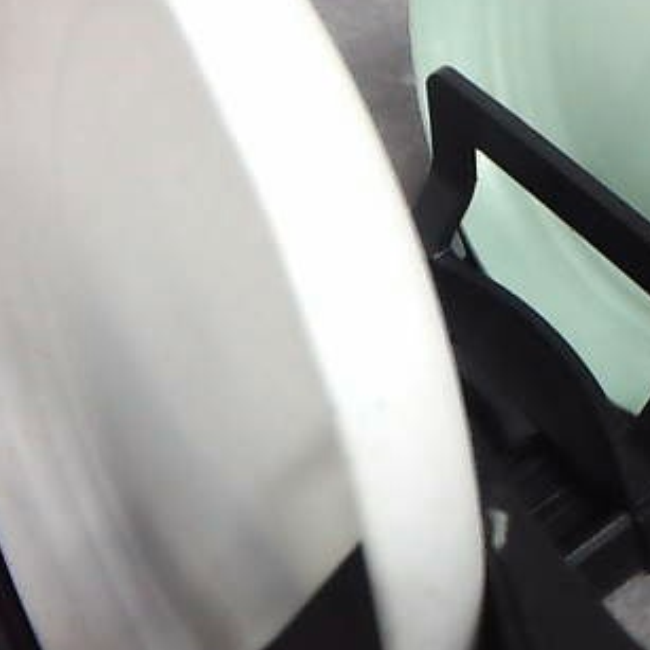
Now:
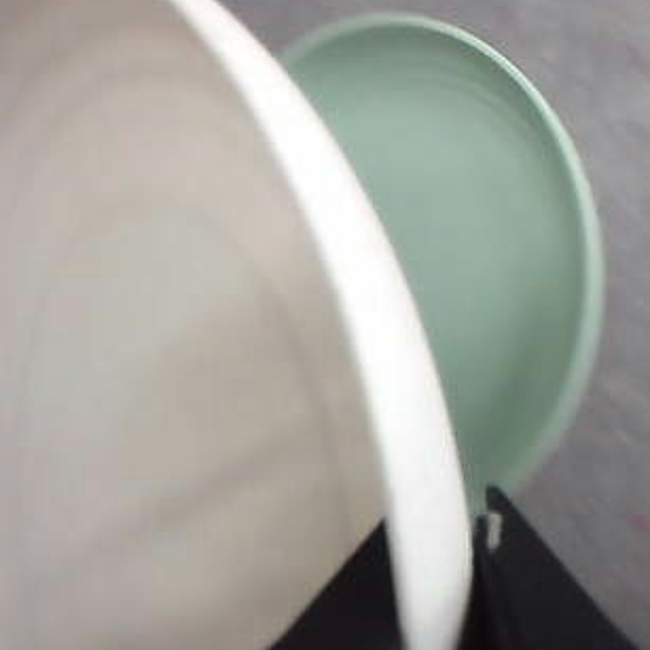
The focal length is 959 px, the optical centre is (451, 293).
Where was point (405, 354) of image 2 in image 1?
moved
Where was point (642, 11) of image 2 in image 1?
out of view
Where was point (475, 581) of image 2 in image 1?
on the gripper
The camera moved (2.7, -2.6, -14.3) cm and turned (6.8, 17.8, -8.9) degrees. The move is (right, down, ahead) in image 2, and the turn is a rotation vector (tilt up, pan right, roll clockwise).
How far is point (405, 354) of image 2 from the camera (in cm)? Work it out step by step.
Match in image 1: it moved, so can't triangulate
Estimated depth ≈ 9.7 cm
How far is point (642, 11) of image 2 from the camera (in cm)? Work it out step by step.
Match in image 1: out of view, so can't triangulate
Estimated depth ≈ 83.4 cm
